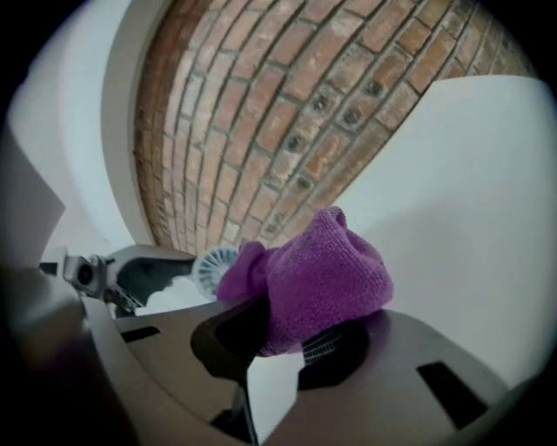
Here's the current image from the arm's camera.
Camera distance of point column 185, row 206? Use a full sentence.
The scene depth at point column 185, row 206 is 42.2 centimetres.
How much extra depth does point column 177, row 225 have over point column 280, row 132? Use a full sentence.
Depth-wise, point column 177, row 225 exceeds point column 280, row 132 by 27.2 centimetres.
Which one is more distant from the lens: point column 376, row 203 or point column 281, row 191? Use a full sentence.
Of the two, point column 376, row 203 and point column 281, row 191, the farther is point column 281, row 191.
How far back from the lens is point column 244, row 192? Use a full sentence.
The image puts point column 244, row 192 at a depth of 34.5 centimetres.
depth from camera for point column 173, row 300
Use a full sentence.
Point column 173, row 300 appears at a camera distance of 86.8 centimetres.
